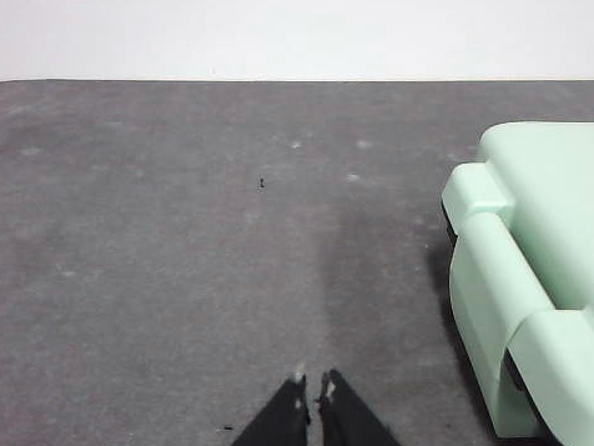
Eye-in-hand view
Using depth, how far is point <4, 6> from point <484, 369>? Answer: 0.654 metres
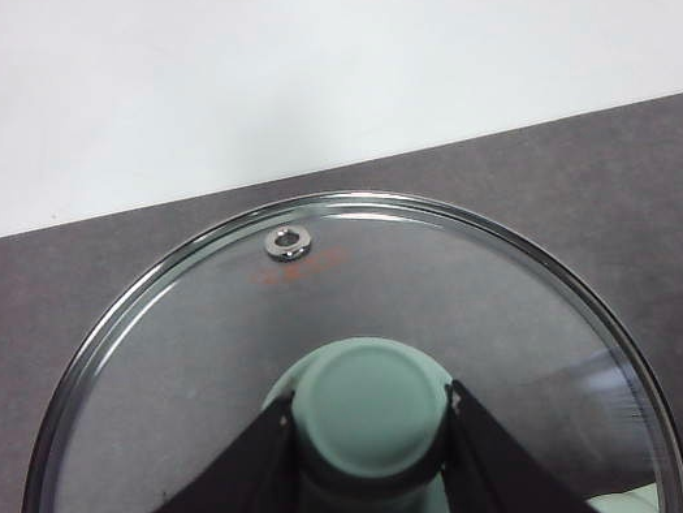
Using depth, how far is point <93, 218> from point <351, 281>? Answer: 0.470 metres
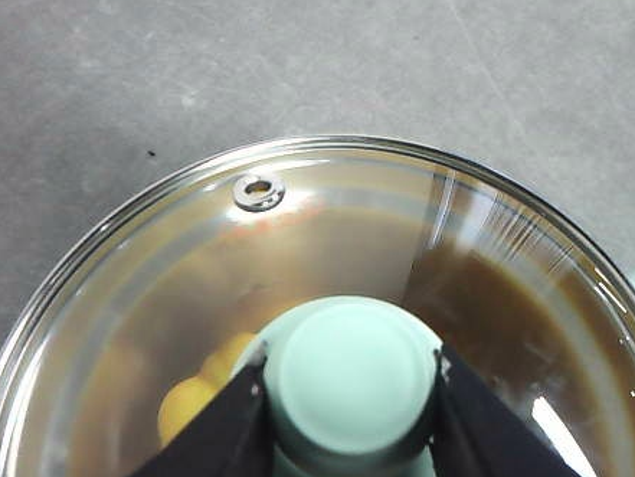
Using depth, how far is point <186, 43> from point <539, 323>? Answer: 0.289 metres
